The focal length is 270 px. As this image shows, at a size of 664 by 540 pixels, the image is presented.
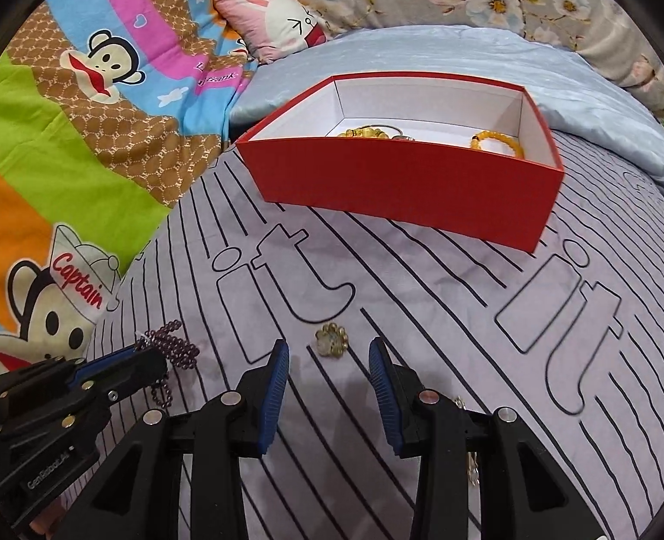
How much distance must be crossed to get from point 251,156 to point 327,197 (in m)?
0.070

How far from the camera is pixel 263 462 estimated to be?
0.112 meters

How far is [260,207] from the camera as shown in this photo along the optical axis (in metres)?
0.234

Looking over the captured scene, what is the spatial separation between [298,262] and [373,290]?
5.7 cm

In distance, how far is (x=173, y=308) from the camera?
187mm

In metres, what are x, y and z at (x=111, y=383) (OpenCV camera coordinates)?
(-0.100, 0.050, 0.082)

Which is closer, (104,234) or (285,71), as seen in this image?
(104,234)

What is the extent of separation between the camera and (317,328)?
0.499ft

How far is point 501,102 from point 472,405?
28.5cm

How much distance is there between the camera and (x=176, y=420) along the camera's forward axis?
0.220 feet

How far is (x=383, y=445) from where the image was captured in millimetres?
106

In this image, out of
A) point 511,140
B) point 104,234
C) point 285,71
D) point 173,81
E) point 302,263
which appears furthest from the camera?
point 285,71

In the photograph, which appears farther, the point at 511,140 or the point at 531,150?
the point at 511,140

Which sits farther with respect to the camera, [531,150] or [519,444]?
[531,150]

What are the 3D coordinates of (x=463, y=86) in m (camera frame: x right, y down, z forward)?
(0.139, -0.196, 0.211)

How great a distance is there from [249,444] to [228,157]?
1.169 ft

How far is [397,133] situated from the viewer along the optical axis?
25.9cm

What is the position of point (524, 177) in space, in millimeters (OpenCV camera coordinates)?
(100, -49, 106)

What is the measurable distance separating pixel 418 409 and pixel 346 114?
34.2 cm

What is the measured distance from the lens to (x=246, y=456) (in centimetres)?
6.3

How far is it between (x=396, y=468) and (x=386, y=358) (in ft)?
0.192

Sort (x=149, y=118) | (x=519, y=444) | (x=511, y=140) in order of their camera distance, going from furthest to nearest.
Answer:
1. (x=149, y=118)
2. (x=511, y=140)
3. (x=519, y=444)

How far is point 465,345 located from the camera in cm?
12.4
